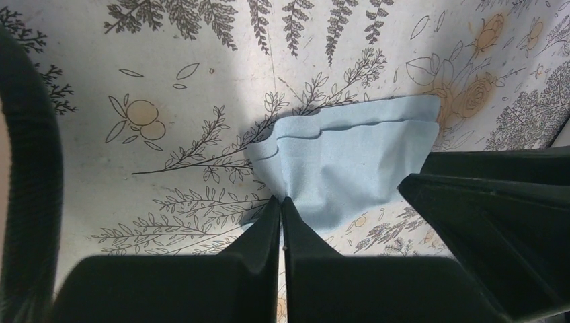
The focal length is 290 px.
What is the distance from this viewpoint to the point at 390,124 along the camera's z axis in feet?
0.524

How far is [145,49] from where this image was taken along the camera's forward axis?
93mm

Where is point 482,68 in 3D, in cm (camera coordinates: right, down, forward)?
(11.8, -5.8, 17.2)

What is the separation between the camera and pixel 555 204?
11.5 centimetres

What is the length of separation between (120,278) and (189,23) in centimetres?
8.8

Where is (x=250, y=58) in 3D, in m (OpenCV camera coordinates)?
(-0.014, -0.040, 0.109)

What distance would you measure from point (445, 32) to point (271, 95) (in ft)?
0.321

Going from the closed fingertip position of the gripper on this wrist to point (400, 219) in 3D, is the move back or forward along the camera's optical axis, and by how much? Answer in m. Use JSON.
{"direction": "forward", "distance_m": 0.069}

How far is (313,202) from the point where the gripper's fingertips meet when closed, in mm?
21

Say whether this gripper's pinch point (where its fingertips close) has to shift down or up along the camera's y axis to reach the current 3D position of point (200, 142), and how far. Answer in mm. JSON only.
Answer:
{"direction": "up", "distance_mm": 28}

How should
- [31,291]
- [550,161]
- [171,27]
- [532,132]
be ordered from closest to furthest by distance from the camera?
[31,291], [171,27], [550,161], [532,132]

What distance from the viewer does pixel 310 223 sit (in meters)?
0.168

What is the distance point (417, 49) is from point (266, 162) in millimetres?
94

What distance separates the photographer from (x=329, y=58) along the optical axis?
0.406 ft

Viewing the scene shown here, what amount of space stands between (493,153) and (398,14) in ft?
0.316

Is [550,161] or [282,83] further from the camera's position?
[550,161]

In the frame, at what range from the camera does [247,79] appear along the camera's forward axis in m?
0.113

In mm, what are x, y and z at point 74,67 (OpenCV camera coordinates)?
(-65, -30, 87)

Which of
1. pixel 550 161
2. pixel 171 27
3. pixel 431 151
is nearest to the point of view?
pixel 171 27

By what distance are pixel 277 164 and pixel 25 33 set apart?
0.096m

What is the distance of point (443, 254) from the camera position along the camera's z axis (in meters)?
0.291

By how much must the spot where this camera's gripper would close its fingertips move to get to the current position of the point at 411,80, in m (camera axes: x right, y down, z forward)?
(0.068, -0.063, 0.002)

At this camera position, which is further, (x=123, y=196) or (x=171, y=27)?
(x=123, y=196)

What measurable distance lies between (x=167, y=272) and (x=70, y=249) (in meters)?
0.113

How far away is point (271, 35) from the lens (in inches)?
4.27

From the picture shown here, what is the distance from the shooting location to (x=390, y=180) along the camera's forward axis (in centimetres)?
18.4

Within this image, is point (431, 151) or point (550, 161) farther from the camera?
point (431, 151)
